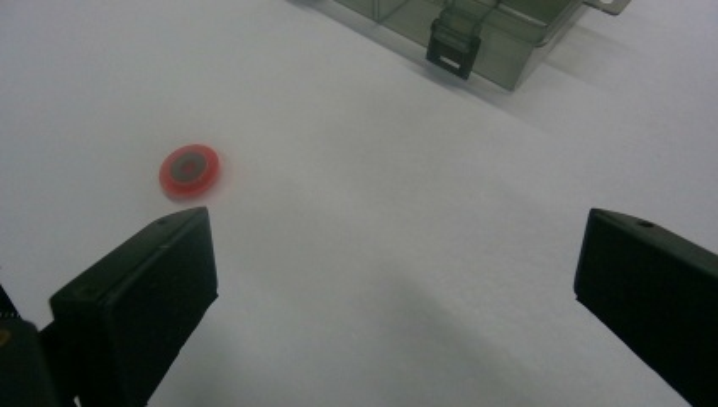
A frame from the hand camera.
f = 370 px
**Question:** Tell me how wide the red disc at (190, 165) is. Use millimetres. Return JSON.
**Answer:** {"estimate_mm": 29}

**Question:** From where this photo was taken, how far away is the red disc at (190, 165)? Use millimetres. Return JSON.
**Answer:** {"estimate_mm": 180}

